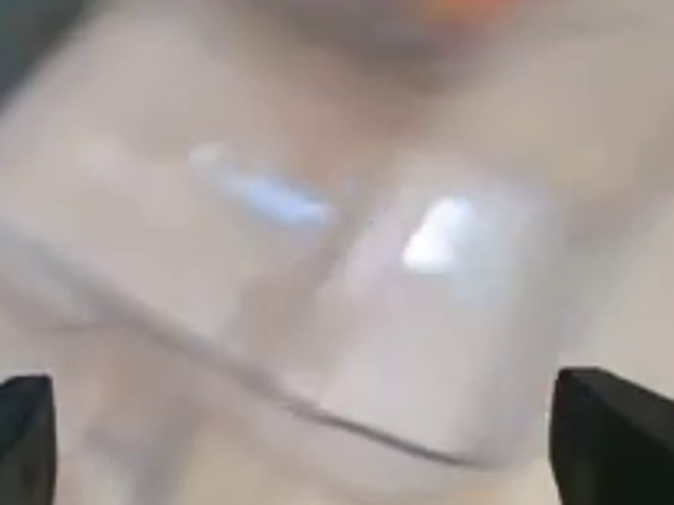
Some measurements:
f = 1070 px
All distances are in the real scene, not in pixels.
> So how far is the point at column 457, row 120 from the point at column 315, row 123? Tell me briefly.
Looks like 60 mm.
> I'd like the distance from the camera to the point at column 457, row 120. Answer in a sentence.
The camera is 462 mm from the point at column 457, row 120.
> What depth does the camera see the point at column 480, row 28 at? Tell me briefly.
482 mm, roughly.
